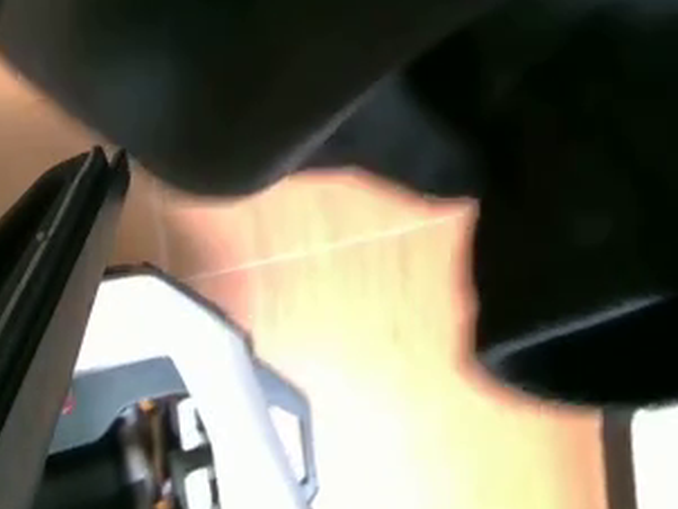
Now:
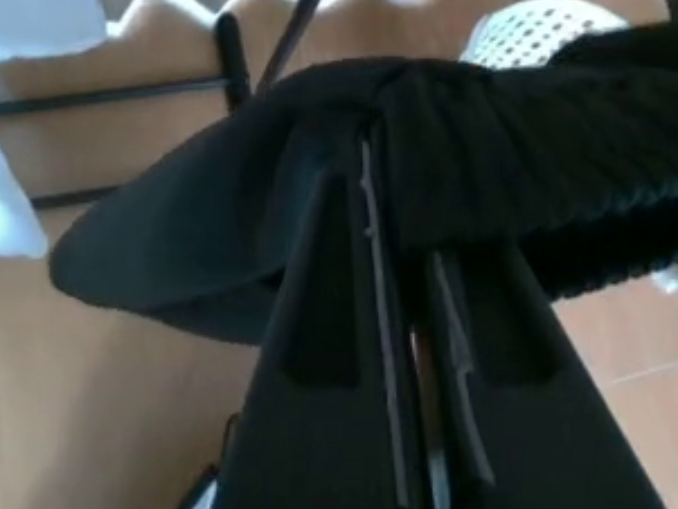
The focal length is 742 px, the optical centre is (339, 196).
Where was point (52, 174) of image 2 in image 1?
out of view
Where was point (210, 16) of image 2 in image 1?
out of view
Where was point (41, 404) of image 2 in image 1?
out of view
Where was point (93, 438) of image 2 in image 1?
out of view
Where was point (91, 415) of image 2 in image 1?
out of view
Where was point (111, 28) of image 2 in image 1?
out of view
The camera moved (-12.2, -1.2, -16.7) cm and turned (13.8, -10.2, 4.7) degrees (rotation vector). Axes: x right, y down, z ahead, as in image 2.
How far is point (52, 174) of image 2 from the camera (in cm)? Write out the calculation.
Same point in image 1: out of view, so can't triangulate
Estimated depth ≈ 118.9 cm
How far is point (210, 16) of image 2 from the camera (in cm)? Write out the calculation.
Same point in image 1: out of view, so can't triangulate
Estimated depth ≈ 130.4 cm
